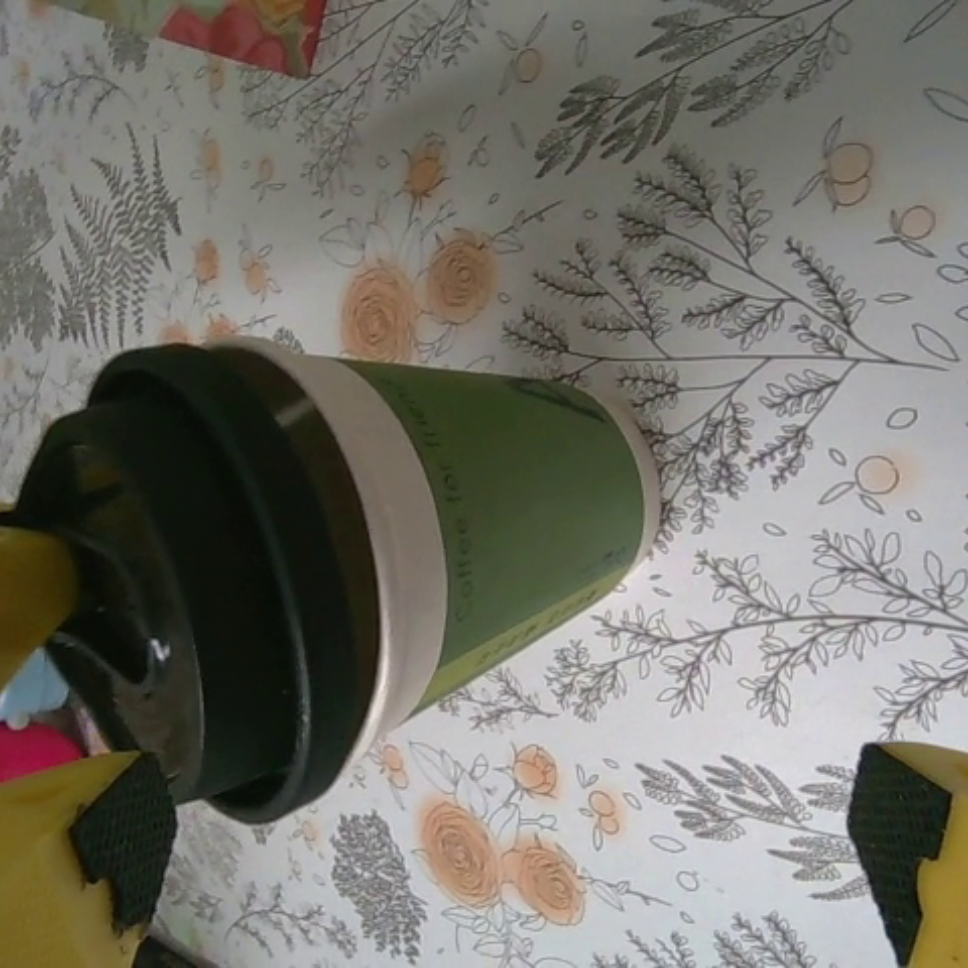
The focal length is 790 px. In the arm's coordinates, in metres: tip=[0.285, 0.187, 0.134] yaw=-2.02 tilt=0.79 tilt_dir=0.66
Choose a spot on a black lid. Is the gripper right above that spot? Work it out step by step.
Black lid: at (204, 650)
Going straight down, the gripper lands at: (857, 584)
Offset right in the picture ≈ -0.047 m
Offset up in the picture ≈ 0.010 m, after correcting for the viewing angle (in raw pixels, the point is below the landing spot)
Picture right, in the arm's axes = (cos(yaw), sin(yaw)) = (cos(-2.02), sin(-2.02)) = (-0.434, -0.901)
Picture up, in the arm's axes = (-sin(yaw), cos(yaw)) = (0.901, -0.434)
Move = offset right × picture right + offset up × picture up = -0.047 × (-0.434, -0.901) + 0.010 × (0.901, -0.434) = (0.029, 0.038) m
Target = tip + move = (0.285, 0.187) + (0.029, 0.038) = (0.314, 0.225) m
Length of the move = √(0.029² + 0.038²) = 0.048 m
Lined up (within 0.02 m)? 0.048 ≥ 0.02, so no
